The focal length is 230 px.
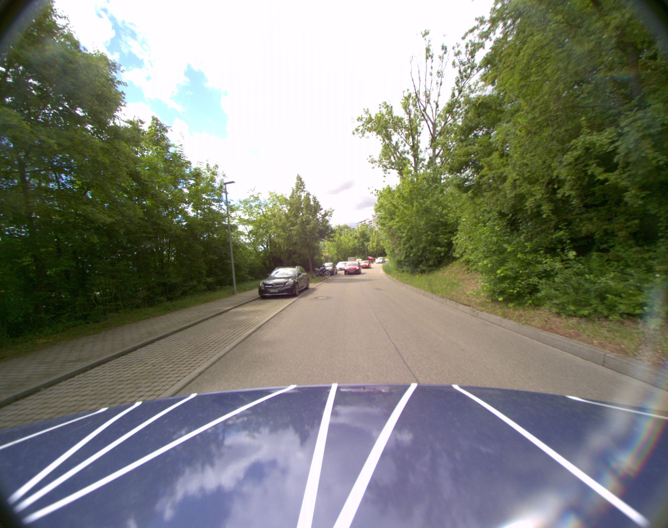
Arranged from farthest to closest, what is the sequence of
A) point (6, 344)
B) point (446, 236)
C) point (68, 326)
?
1. point (446, 236)
2. point (68, 326)
3. point (6, 344)

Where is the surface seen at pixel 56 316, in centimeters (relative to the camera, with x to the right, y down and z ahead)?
(-789, 141, 663)

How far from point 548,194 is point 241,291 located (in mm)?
13990

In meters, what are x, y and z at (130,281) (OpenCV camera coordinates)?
(-8.09, 0.60, 9.28)

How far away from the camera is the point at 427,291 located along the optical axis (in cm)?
1100

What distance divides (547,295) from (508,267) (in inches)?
49.6

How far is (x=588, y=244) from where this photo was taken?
207 inches

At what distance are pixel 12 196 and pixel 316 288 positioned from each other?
12.4 metres

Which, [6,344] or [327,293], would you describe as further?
[327,293]

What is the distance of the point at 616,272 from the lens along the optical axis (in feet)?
15.8

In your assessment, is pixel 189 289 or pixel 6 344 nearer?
pixel 6 344

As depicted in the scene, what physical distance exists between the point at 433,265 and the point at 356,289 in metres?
4.80

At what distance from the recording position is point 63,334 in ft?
20.2

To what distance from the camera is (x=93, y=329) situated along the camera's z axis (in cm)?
674

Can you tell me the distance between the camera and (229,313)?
8365mm

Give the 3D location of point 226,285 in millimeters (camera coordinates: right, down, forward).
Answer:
(-7469, 1265, 16111)

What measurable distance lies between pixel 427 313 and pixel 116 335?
8.74m

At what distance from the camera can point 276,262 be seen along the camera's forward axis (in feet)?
90.2

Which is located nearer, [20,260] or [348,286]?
[20,260]

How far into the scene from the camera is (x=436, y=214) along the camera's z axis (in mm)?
13091

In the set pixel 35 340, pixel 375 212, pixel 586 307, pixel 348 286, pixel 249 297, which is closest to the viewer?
pixel 586 307

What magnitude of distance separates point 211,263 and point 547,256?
48.5ft

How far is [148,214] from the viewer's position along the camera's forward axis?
759cm
